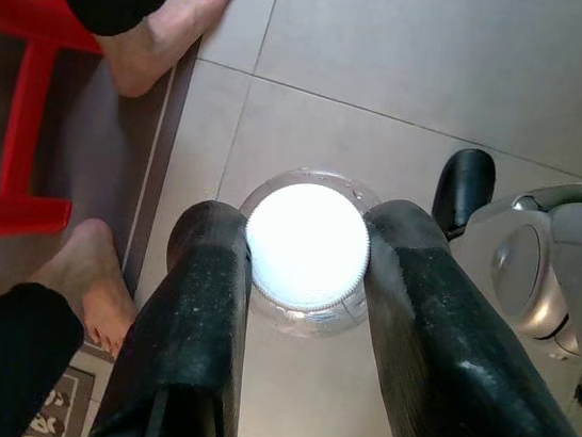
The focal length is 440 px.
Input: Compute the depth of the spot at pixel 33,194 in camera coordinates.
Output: about 67.3 cm
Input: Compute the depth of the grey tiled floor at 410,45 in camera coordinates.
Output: about 60.0 cm
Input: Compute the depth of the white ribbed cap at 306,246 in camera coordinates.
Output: about 9.2 cm
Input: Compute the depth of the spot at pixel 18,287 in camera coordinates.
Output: about 47.4 cm
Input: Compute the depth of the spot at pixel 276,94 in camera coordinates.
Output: about 62.4 cm
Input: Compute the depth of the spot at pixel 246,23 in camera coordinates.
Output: about 61.9 cm
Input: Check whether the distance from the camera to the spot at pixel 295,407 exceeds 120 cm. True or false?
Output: false
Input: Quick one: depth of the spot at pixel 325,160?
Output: about 62.7 cm
